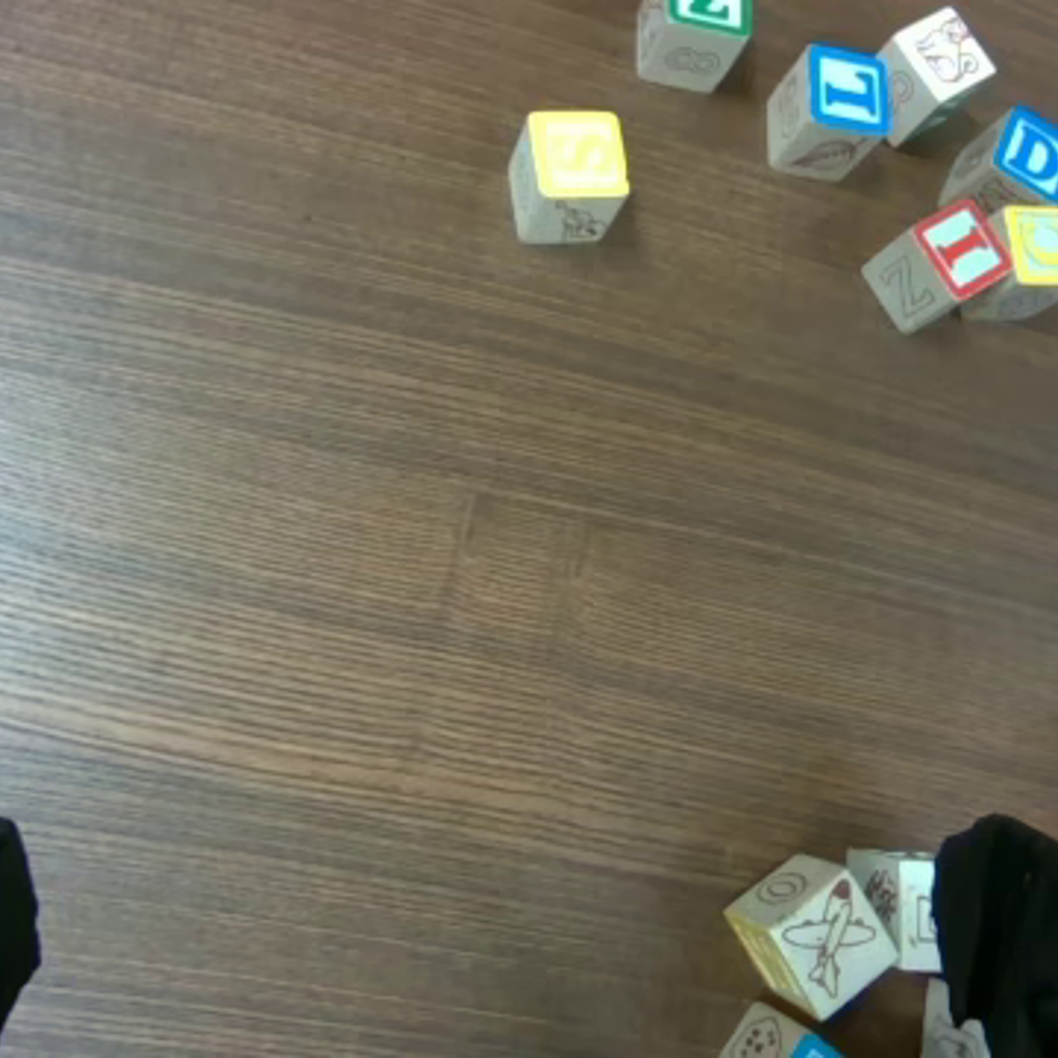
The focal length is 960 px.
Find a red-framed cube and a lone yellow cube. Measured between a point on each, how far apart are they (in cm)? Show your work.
Red-framed cube: pixel (959, 251), depth: about 32.1 cm
Lone yellow cube: pixel (571, 171), depth: about 29.7 cm
Gap in the image plane: about 13.4 cm
Depth gap = 32.1 - 29.7 = 2.4 cm
Straight-line distance = sqrt(gap in the image plane^2 + depth gap^2) = sqrt(13.4^2 + 2.4^2) = 13.6 cm
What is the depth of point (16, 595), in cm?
26.7
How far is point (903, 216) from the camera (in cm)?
35.6
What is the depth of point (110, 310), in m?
0.289
